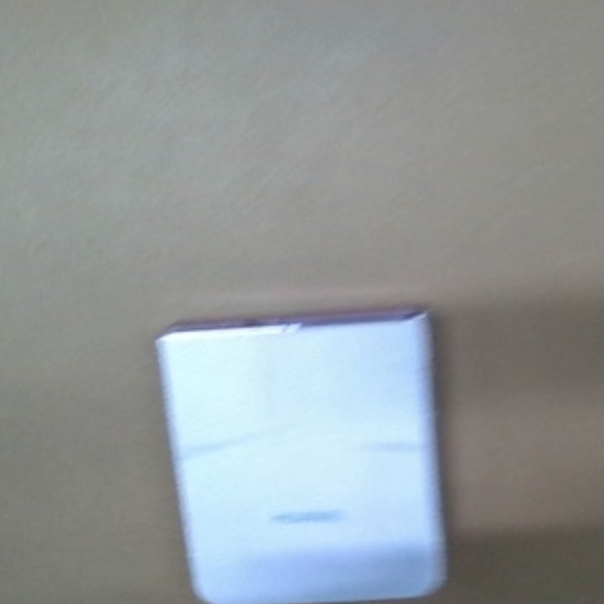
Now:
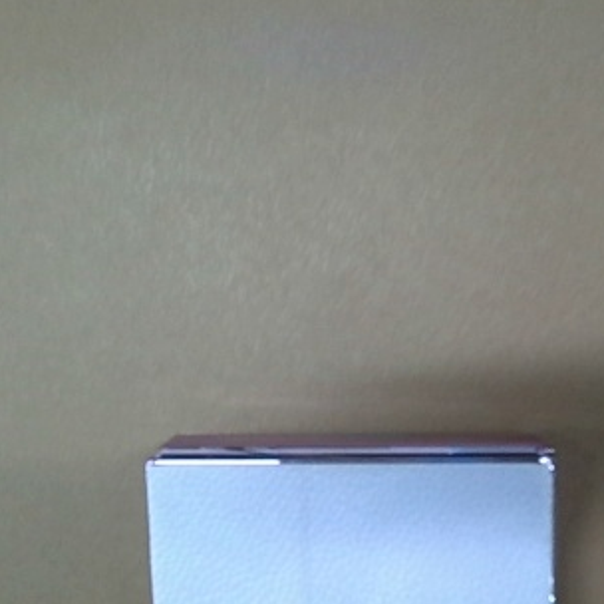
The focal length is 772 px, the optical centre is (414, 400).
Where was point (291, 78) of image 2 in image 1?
[279, 43]
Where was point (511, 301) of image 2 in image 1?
[434, 206]
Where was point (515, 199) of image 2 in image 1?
[437, 134]
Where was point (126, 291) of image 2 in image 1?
[165, 196]
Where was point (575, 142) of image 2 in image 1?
[478, 93]
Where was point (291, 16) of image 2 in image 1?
out of view
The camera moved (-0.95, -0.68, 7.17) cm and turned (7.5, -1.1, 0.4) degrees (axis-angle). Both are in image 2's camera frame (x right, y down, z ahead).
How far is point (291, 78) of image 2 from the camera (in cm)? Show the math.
In image 1: (279, 43)
Lens distortion: small
With the camera's turn undone = (279, 43) rotated by (-7.5, 1.1, -0.4) degrees = (298, 161)
Shift in y = 161 - 78 = 83 px
Pixels from centre = 161 - 400 = -239 px
Depth = (focal length × move down - pixels from centre × move ahead) / shift = (772 × (-0.68) - (-239) × 7.17) / 83 = (-524.96 - (-1713.63)) / 83 = 1188.67 / 83 = 14.3 cm
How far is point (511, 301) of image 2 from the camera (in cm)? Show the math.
In image 1: (434, 206)
Lens distortion: small
With the camera's turn undone = (434, 206) rotated by (-7.5, 1.1, -0.4) degrees = (447, 310)
Shift in x = 447 - 511 = -64 px
Pixels from centre = 447 - 414 = 33 px
Depth = (focal length × move right - pixels from centre × move ahead) / shift = (772 × (-0.95) - 33 × 7.17) / (-64) = (-733.4 - 236.61) / (-64) = -970.01 / (-64) = 15.2 cm
